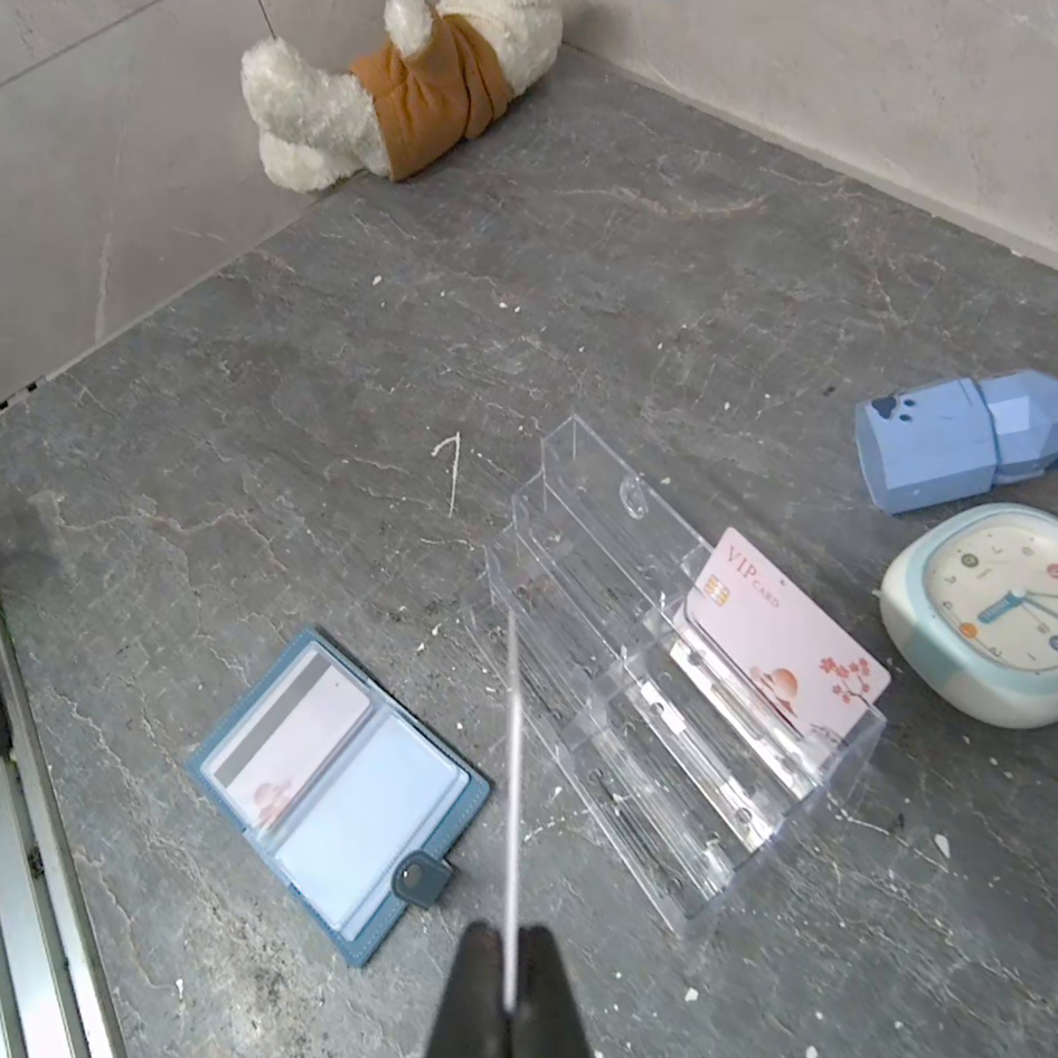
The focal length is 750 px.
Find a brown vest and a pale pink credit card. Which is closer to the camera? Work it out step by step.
Brown vest: at (438, 94), depth ≈ 67.0 cm
Pale pink credit card: at (759, 616), depth ≈ 31.7 cm
Compare the depths: 31.7 < 67.0
Answer: pale pink credit card
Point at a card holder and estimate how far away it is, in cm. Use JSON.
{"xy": [349, 793], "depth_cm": 40.4}
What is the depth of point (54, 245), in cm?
71.7
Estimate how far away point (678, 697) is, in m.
0.37
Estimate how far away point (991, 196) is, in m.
0.54
